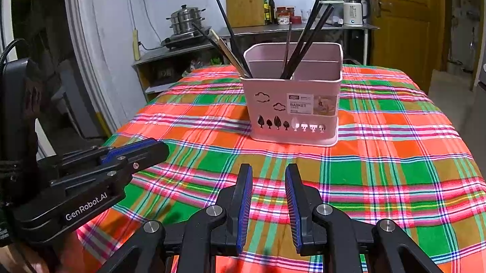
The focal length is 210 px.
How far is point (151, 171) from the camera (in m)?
0.298
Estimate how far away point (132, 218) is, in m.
0.218
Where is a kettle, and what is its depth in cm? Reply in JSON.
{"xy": [353, 3], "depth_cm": 119.8}
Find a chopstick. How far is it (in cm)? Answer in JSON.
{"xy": [239, 57], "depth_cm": 31.1}
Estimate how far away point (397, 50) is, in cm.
146.8
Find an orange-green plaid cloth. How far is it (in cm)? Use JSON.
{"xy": [400, 163], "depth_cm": 25.3}
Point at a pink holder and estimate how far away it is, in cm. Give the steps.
Pixel: (295, 110)
Opposite edges: (243, 89), (339, 95)
Apparent size = sqrt((339 - 243)^2 + (95 - 89)^2) = 96 px
Physical size: about 13.9 cm
Depth = focal length * physical size / apparent size = 210 * 13.9 / 96 = 30.4 cm
